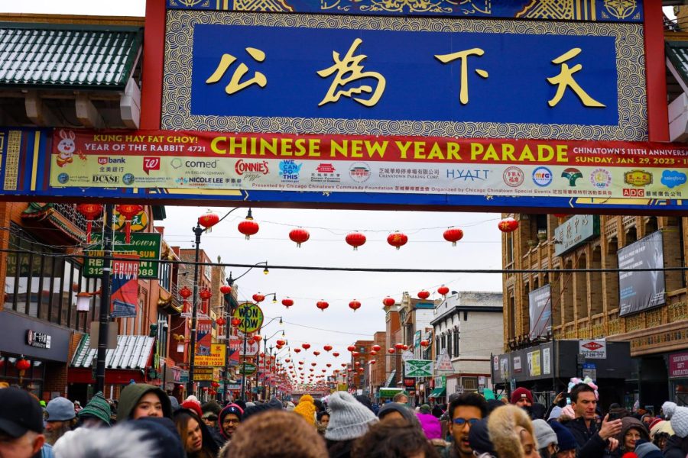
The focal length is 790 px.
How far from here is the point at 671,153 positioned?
10844mm

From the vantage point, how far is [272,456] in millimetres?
2158

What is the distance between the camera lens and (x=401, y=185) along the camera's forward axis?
1067 centimetres

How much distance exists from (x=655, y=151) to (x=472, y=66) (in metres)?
2.77

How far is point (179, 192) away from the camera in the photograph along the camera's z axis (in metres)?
10.5

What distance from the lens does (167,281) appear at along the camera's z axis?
51094 millimetres

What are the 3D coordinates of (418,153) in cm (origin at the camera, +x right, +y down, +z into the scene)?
(101, -102, 1074)

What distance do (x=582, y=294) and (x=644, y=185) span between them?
87.2 feet

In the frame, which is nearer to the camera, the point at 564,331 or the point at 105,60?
the point at 105,60

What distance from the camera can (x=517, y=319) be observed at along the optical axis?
44.5m

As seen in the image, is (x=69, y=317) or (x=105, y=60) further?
(x=69, y=317)

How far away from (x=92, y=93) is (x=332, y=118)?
10.5 feet

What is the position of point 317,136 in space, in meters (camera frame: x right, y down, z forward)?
(-0.36, -1.27, 10.80)

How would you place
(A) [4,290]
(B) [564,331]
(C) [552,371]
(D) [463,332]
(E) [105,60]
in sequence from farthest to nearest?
1. (D) [463,332]
2. (B) [564,331]
3. (C) [552,371]
4. (A) [4,290]
5. (E) [105,60]

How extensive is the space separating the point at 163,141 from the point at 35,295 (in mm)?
17470

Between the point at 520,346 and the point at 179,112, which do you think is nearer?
the point at 179,112

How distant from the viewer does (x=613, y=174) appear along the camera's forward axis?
10.8 m

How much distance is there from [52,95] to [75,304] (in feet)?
73.1

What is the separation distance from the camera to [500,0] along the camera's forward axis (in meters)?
11.3

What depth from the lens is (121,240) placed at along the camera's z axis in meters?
23.3

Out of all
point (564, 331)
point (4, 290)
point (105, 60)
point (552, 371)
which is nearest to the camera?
point (105, 60)

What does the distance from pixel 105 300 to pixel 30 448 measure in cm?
1433

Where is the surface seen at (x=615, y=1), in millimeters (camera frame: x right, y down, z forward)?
(3924, -3295, 11398)
